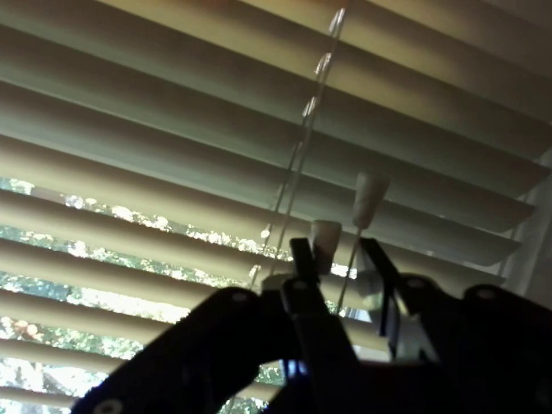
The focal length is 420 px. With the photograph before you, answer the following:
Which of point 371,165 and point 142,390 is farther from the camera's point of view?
point 371,165

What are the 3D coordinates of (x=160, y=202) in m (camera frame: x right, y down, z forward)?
(-0.050, -0.002, 0.180)

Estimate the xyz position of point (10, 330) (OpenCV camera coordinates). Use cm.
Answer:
(-11.3, 5.2, 17.4)

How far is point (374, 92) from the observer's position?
19.6 cm

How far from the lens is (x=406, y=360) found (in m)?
0.11

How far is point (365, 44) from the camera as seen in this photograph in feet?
0.64

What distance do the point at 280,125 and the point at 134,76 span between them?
0.210 feet

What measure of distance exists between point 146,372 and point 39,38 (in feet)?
0.45

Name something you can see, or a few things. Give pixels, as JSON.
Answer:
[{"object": "pale cord tassel", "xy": [326, 244]}]

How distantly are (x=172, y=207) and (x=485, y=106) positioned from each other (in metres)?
0.16

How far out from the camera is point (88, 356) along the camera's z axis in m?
0.18

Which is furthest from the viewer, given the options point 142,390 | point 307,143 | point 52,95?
point 307,143

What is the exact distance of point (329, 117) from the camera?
19.2 cm

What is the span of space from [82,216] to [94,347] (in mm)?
60

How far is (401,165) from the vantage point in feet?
0.67

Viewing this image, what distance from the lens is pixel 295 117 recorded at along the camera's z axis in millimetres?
188

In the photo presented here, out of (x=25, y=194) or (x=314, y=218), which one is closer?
(x=25, y=194)

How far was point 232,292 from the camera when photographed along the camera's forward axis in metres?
0.12
